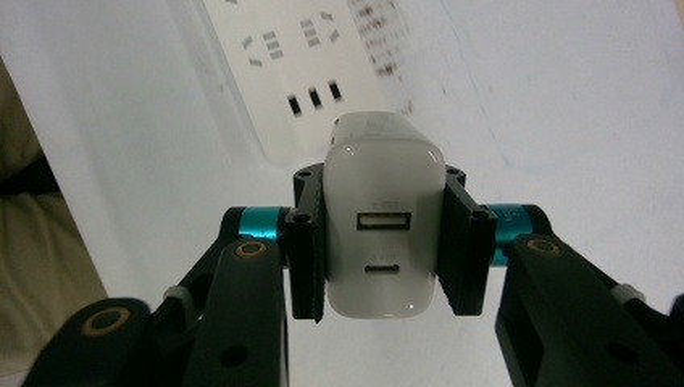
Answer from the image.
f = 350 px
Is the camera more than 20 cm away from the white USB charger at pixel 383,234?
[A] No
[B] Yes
[A]
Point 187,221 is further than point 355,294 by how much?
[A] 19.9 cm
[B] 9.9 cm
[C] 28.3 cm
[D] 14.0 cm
[D]
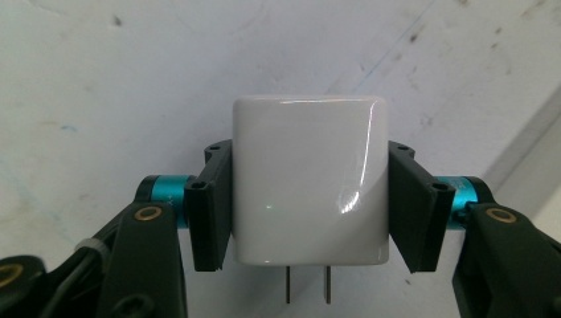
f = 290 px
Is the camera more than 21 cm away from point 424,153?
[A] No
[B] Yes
[A]
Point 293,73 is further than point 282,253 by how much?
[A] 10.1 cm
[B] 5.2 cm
[B]
